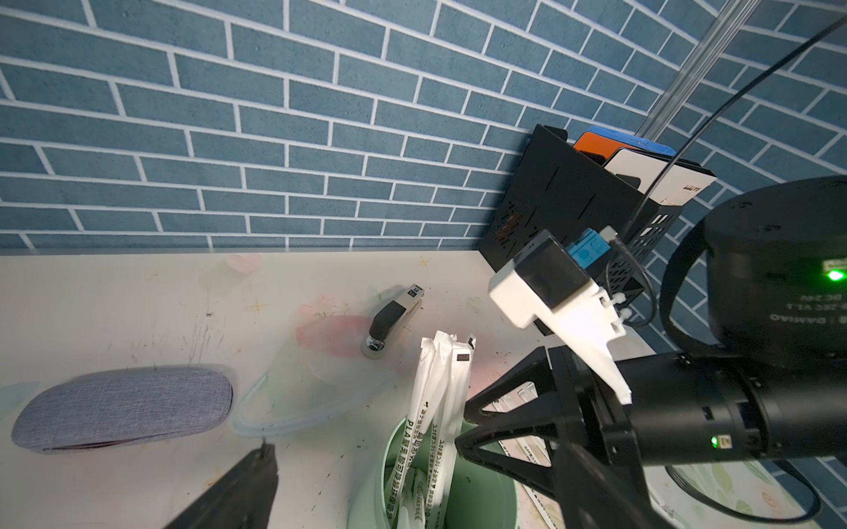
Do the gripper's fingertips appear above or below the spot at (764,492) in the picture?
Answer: In the picture, the gripper's fingertips are above the spot at (764,492).
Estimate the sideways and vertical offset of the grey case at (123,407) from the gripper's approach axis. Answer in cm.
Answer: It's 27.8 centimetres to the left and 13.9 centimetres down.
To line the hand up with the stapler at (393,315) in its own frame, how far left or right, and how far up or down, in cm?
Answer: To line the gripper up with the stapler at (393,315) in its own frame, it should move 3.0 centimetres to the left and 14.5 centimetres down.
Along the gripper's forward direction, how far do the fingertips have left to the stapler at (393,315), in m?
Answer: The stapler at (393,315): 0.300 metres.
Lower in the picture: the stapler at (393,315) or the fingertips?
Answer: The fingertips are lower in the picture.
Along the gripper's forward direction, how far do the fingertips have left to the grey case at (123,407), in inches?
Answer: Close to 5.5 inches.
